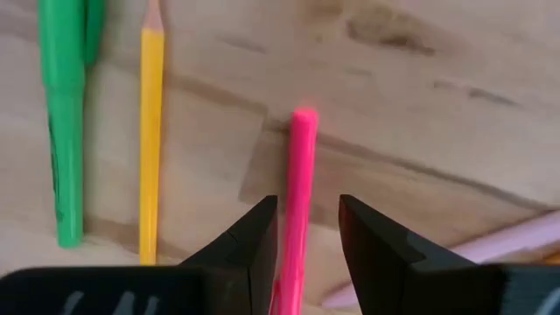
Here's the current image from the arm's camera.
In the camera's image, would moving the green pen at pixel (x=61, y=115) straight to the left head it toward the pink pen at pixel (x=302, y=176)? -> no
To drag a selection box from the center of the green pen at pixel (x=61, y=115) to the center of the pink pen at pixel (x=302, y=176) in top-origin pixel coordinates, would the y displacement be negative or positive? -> positive
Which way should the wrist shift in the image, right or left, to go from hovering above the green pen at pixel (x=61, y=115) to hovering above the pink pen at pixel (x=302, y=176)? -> right
